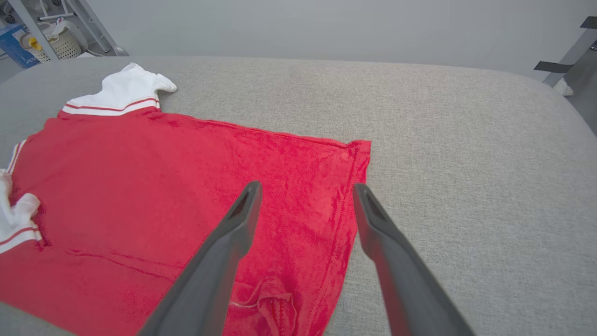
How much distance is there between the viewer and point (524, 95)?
282 mm

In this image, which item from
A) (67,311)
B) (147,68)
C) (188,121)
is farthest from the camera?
(147,68)

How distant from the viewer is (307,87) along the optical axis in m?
0.302

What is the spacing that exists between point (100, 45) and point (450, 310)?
62.83 inches

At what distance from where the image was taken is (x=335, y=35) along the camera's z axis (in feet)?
1.529

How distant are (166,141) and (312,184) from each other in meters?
0.170

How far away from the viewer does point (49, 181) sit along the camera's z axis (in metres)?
0.234

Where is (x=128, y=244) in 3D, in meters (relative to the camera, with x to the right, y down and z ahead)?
(-0.145, 0.067, 0.194)

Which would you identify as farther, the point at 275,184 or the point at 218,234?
the point at 275,184

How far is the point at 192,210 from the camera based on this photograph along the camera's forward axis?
209 millimetres

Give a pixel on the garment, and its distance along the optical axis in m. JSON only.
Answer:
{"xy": [163, 196], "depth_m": 0.218}

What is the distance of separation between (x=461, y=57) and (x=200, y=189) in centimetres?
53.4

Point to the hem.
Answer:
(352, 214)

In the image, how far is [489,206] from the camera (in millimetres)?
198

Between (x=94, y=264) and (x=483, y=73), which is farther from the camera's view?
(x=483, y=73)

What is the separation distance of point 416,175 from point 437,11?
14.07 inches

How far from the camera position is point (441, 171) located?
8.63 inches

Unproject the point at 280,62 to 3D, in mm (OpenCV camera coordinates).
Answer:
(-25, -156, 345)

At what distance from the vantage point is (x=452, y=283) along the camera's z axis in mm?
168
